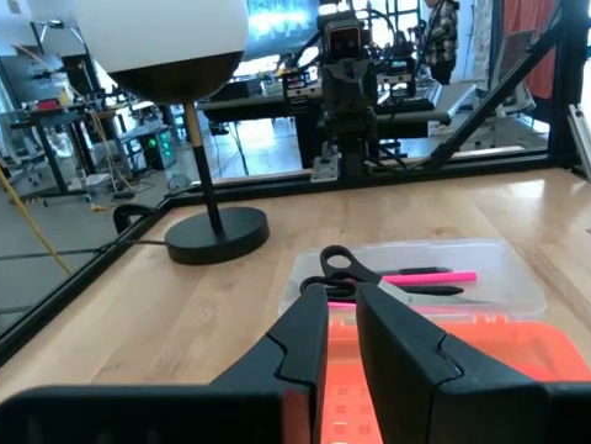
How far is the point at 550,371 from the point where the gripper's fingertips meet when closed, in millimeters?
258

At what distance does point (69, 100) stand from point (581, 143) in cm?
465.9

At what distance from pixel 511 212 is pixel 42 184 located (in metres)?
5.411

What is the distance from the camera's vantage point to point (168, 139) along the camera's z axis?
16.004 ft

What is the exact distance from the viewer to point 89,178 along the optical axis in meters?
4.423

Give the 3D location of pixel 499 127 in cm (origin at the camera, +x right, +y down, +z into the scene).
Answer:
(182.8, -84.5, 354.2)

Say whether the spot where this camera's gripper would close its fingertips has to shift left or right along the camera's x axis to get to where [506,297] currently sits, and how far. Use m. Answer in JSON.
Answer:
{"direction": "right", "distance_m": 0.190}

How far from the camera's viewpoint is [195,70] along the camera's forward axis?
46.2cm

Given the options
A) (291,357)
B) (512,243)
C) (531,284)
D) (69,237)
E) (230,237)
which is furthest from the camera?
(69,237)

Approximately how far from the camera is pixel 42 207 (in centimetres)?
443.7

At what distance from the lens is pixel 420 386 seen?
0.063 metres

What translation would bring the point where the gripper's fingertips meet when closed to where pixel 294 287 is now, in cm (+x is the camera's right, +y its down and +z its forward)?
(-1.2, 5.5, 34.6)

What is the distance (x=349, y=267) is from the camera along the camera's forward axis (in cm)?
44.1

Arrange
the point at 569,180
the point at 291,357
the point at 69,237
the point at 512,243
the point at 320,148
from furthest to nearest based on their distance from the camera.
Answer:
the point at 69,237
the point at 320,148
the point at 569,180
the point at 512,243
the point at 291,357

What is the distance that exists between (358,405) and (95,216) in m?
4.003

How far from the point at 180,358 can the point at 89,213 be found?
401.7 cm

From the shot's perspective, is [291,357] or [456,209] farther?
[456,209]

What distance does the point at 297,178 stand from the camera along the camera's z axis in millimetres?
805

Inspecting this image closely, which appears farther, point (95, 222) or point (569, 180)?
point (95, 222)

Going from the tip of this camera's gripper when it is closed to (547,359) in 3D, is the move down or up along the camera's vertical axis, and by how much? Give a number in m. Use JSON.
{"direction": "down", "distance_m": 0.081}

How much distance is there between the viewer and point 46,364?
1.285 feet

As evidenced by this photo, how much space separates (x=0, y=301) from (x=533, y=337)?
3001 millimetres

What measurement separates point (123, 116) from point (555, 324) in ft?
16.636

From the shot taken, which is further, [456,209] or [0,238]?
[0,238]

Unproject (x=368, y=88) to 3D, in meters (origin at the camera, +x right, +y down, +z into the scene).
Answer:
(0.105, -0.191, 0.569)

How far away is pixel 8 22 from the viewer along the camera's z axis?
4549 millimetres

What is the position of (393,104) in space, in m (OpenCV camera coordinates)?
(0.254, -0.305, 1.032)
